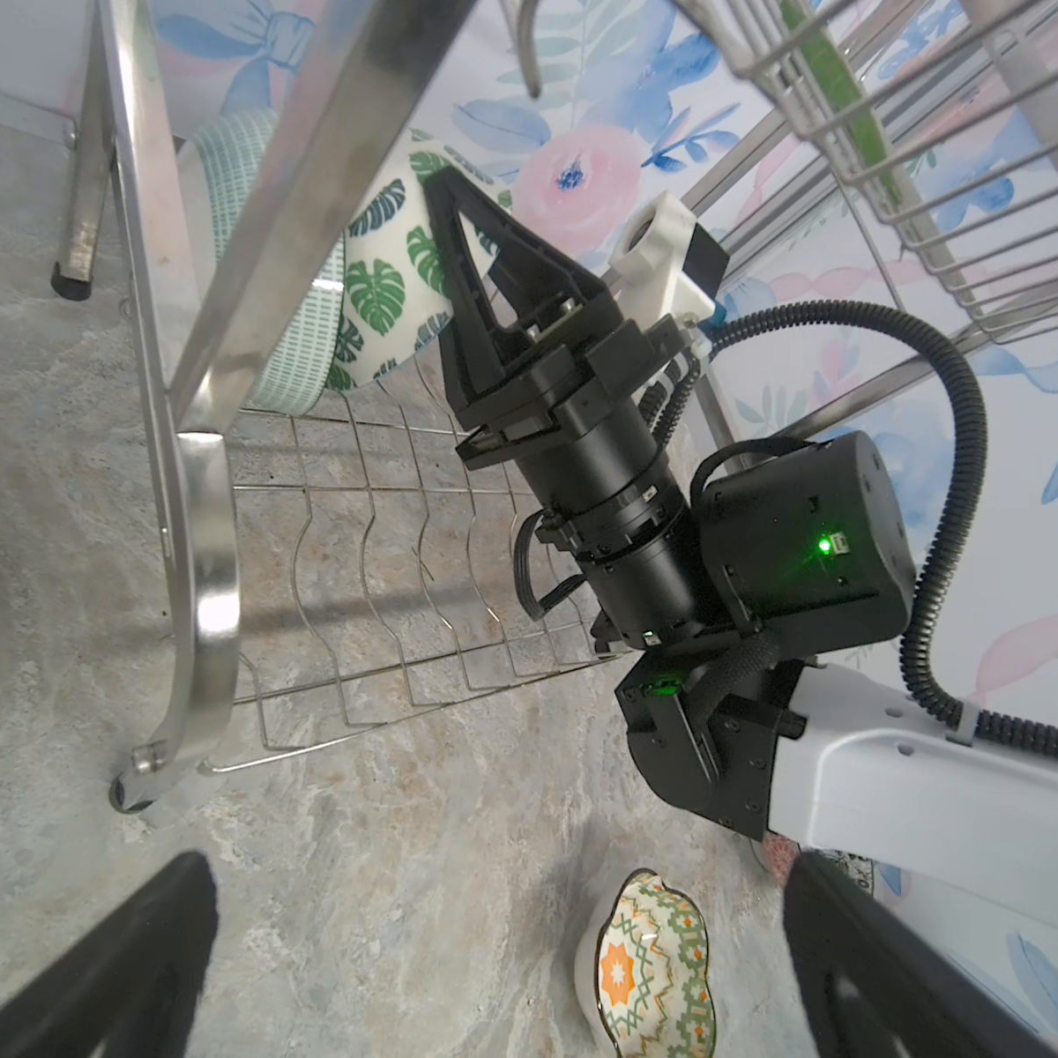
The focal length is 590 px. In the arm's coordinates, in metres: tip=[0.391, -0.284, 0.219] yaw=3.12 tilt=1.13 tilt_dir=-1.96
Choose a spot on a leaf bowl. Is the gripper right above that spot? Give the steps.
Leaf bowl: pixel (389, 274)
Spot straight below the gripper: (179, 912)
Offset right in the picture: about -0.009 m, ignoring height (the point only appears right of the landing spot because of the viewpoint)
Offset up in the picture: about 0.197 m
Picture right, in the arm's axes = (cos(yaw), sin(yaw)) = (cos(3.12), sin(3.12)) = (-1.000, 0.022)
Picture up, in the arm's axes = (-sin(yaw), cos(yaw)) = (-0.022, -1.000)
Move = offset right * picture right + offset up * picture up = -0.009 * (-1.000, 0.022) + 0.197 * (-0.022, -1.000) = (0.005, -0.197) m
New position = tip + move = (0.391, -0.284) + (0.005, -0.197) = (0.396, -0.481) m
Distance to move = sqrt(0.005^2 + (-0.197)^2) = 0.197 m
Lined up (within 0.02 m)? 0.197 >= 0.02, so no
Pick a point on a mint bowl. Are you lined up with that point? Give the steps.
Mint bowl: pixel (301, 362)
Spot straight below the gripper: (179, 912)
Offset right in the picture: about -0.027 m, ignoring height (the point only appears right of the landing spot because of the viewpoint)
Offset up in the picture: about 0.168 m
Picture right, in the arm's axes = (cos(yaw), sin(yaw)) = (cos(3.12), sin(3.12)) = (-1.000, 0.022)
Picture up, in the arm's axes = (-sin(yaw), cos(yaw)) = (-0.022, -1.000)
Move = offset right * picture right + offset up * picture up = -0.027 * (-1.000, 0.022) + 0.168 * (-0.022, -1.000) = (0.023, -0.169) m
New position = tip + move = (0.391, -0.284) + (0.023, -0.169) = (0.414, -0.453) m
Distance to move = sqrt(0.023^2 + (-0.169)^2) = 0.171 m
Lined up (within 0.02 m)? 0.171 >= 0.02, so no
